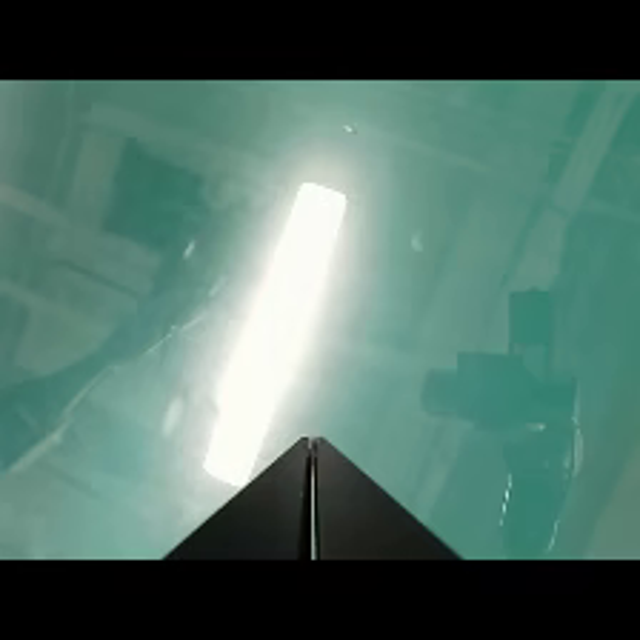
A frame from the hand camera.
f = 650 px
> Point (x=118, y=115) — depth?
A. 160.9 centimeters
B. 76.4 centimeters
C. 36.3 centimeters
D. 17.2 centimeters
C. 36.3 centimeters
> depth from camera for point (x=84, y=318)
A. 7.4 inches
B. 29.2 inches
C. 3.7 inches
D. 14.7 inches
D. 14.7 inches
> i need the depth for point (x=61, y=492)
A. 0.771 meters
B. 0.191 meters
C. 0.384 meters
C. 0.384 meters
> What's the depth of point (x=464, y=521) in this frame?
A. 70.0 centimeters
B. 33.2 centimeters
B. 33.2 centimeters
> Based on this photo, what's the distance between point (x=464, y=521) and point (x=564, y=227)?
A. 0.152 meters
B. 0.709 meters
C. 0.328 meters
A. 0.152 meters
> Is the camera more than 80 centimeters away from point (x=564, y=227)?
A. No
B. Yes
A. No
